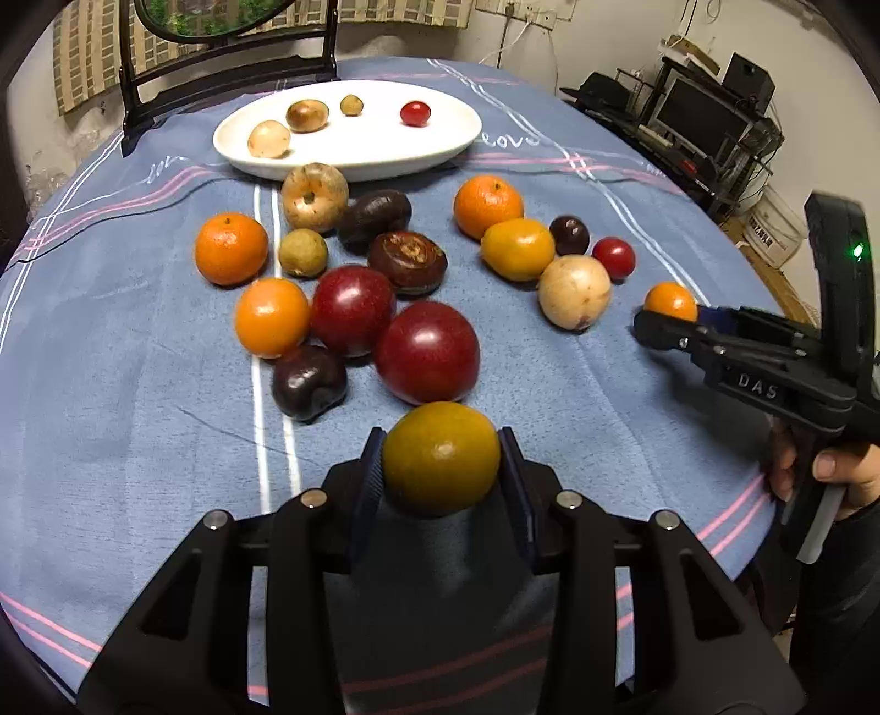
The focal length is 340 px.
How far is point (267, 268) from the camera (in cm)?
17.5
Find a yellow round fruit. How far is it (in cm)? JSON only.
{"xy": [441, 455], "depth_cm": 9.6}
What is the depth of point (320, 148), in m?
0.253
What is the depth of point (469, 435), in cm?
10.0
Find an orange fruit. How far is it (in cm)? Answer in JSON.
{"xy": [230, 252], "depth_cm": 14.6}
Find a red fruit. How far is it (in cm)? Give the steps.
Position in the image: (426, 358)
Edge pixels: (401, 399), (460, 314)
Span in the image = √((460 − 401)² + (399 − 314)²) = 103 px
Actual span ≈ 3.9 cm
Distance = focal length × actual span / span in the image = 340 × 3.9 / 103 = 12.9 cm
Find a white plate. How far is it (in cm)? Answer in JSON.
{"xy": [374, 145], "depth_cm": 26.6}
